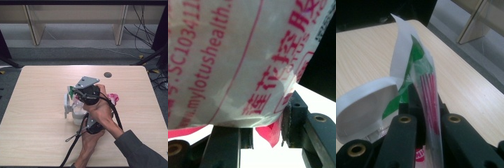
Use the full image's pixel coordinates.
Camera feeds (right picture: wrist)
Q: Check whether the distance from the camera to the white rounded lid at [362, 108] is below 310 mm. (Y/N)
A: Y
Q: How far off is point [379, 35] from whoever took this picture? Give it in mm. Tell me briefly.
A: Point [379, 35] appears at a camera distance of 459 mm.
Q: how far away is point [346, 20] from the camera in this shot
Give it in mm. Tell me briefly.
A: The camera sees point [346, 20] at a depth of 840 mm.
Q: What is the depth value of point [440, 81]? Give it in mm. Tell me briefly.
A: Seen from the camera, point [440, 81] lies at a depth of 409 mm.
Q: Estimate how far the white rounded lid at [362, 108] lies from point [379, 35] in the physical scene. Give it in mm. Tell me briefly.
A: The 3D distance between point [379, 35] and the white rounded lid at [362, 108] comes to 378 mm.
